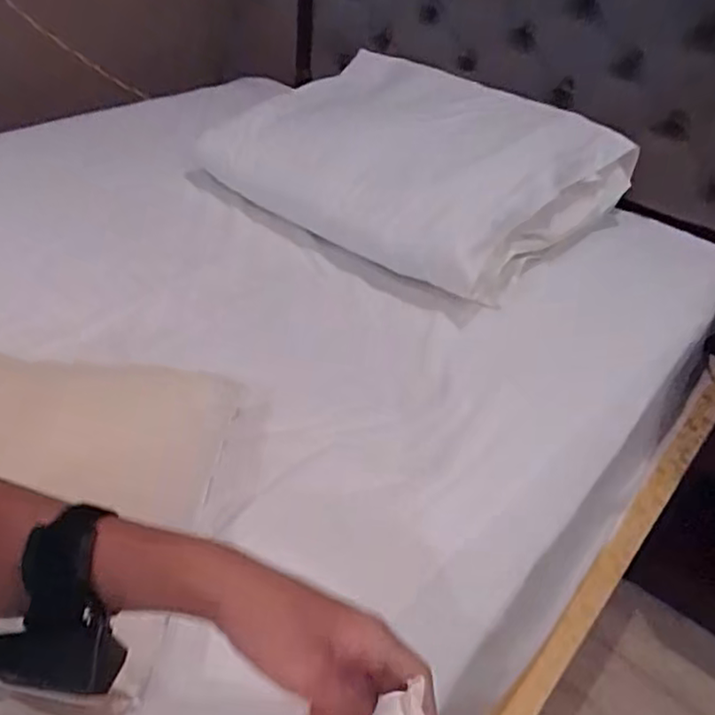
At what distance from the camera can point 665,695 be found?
3.489 ft

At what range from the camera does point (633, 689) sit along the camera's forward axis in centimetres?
105.8

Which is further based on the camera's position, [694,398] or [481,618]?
[694,398]

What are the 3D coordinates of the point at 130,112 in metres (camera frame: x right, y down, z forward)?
(-0.488, -0.528, 1.395)

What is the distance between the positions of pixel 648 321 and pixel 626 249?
19.8 centimetres

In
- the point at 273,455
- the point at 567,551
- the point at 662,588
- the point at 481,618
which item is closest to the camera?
the point at 481,618

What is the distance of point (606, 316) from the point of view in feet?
3.398

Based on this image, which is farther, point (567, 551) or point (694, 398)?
point (694, 398)

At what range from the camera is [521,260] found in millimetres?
1087

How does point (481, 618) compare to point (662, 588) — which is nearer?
point (481, 618)

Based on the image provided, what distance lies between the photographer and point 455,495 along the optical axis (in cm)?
72.5

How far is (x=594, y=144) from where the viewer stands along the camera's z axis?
3.882 ft

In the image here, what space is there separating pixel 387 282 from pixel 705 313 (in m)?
0.528

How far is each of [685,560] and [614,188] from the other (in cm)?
70.8

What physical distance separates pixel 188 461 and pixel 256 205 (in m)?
0.689

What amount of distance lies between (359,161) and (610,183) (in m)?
0.482

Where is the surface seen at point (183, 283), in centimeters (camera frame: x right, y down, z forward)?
(-28.8, -12.3, 107.4)

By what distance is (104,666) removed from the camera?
0.352 metres

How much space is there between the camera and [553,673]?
2.600 feet

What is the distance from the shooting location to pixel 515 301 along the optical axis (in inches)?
40.73

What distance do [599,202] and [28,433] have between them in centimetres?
105.0

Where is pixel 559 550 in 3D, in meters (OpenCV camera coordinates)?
(0.269, 0.257, 0.857)

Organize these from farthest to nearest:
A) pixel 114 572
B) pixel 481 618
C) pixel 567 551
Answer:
pixel 567 551 → pixel 481 618 → pixel 114 572
